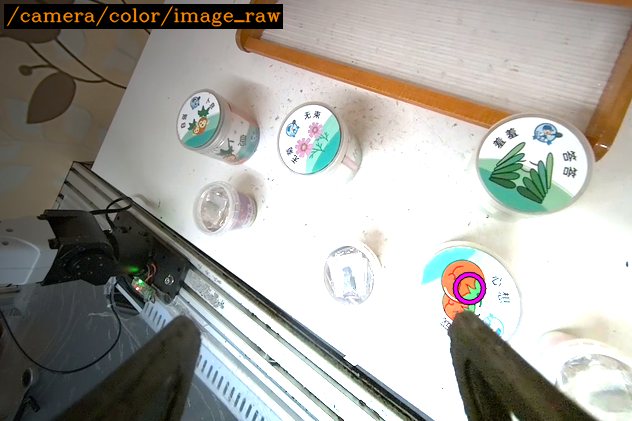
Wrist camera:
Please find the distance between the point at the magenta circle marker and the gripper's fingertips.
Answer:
The gap from the gripper tips to the point at the magenta circle marker is around 0.183 m.
